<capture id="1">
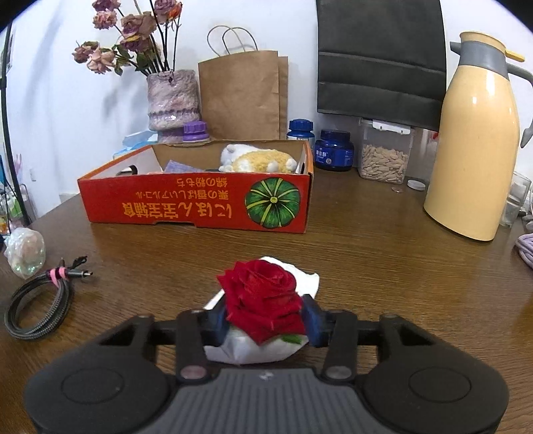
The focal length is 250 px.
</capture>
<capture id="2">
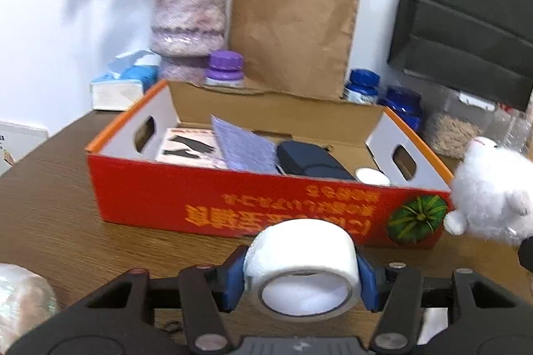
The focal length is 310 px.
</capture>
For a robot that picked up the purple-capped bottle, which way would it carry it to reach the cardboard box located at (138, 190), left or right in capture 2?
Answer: left
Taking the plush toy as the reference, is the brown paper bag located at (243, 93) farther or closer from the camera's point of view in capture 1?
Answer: farther
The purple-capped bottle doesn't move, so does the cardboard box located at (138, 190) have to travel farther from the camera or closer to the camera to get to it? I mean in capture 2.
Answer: farther
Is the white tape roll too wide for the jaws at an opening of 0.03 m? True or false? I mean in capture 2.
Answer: True.
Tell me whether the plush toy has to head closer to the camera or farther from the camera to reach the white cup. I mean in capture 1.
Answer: closer
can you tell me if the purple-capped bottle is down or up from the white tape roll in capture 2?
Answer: up
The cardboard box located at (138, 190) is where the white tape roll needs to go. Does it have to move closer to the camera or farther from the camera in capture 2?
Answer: farther
